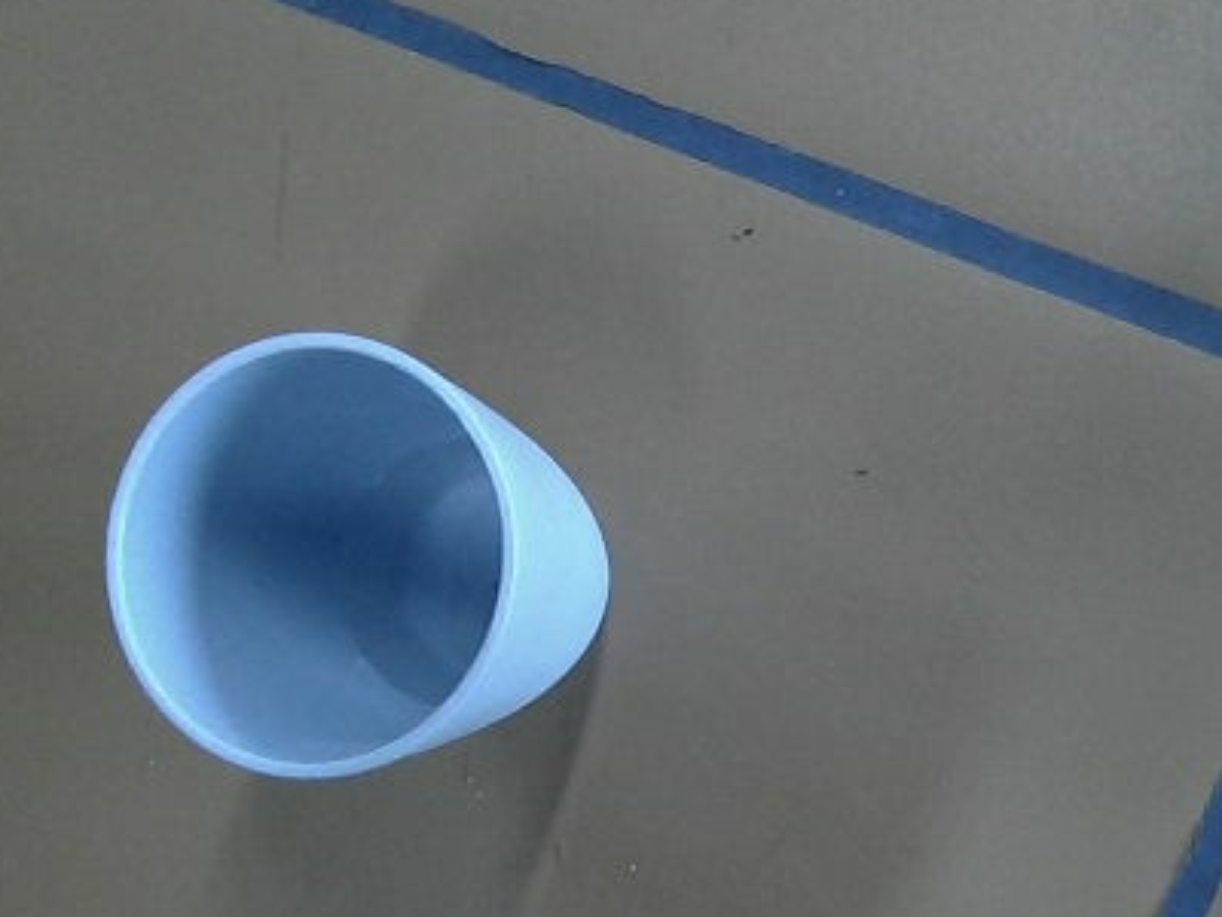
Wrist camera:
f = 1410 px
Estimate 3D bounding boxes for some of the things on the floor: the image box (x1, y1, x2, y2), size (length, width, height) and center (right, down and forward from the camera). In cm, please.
- light blue cup: [107, 333, 608, 776], [7.7, 7.7, 10.2], [-4.0, 2.4, 30.6] cm

